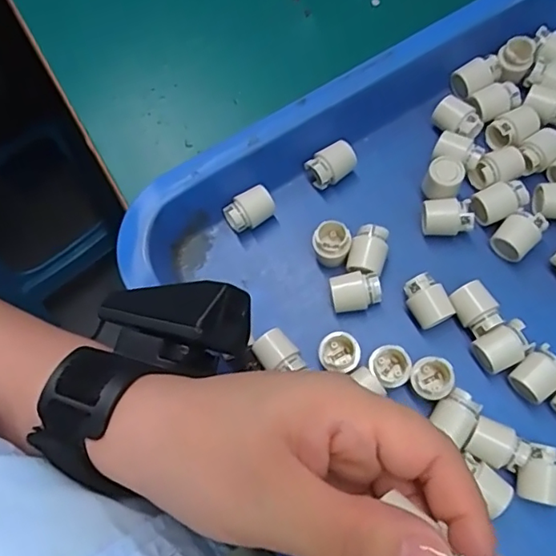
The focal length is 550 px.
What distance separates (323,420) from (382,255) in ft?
0.505

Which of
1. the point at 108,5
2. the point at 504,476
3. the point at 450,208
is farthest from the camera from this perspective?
the point at 108,5

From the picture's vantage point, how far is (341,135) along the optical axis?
345mm

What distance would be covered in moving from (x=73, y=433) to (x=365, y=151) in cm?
24.6

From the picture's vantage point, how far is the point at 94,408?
198 millimetres

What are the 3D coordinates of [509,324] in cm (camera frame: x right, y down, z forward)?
(12.2, 2.5, 29.1)

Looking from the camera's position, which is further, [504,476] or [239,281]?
[239,281]

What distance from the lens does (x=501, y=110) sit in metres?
0.338

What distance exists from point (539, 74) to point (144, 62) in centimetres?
44.7

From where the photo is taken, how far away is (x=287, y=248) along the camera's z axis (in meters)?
0.335

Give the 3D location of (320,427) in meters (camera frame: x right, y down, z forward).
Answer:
(0.013, 0.047, 0.175)

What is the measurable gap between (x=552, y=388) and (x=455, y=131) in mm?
159

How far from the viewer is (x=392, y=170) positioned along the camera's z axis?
35.0 centimetres

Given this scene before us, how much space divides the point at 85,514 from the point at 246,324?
94mm

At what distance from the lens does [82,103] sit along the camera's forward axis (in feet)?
2.176

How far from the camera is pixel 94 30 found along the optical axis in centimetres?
57.8

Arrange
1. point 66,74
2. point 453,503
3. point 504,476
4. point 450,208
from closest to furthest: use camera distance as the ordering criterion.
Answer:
point 453,503 < point 504,476 < point 450,208 < point 66,74

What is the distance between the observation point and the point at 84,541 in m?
0.178

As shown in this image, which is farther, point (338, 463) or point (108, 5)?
point (108, 5)

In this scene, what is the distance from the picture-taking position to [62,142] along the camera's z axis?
2.480ft

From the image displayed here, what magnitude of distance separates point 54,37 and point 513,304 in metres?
0.520

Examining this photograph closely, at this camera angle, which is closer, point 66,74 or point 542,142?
point 542,142

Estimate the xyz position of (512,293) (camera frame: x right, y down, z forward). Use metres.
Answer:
(0.134, 0.009, 0.316)
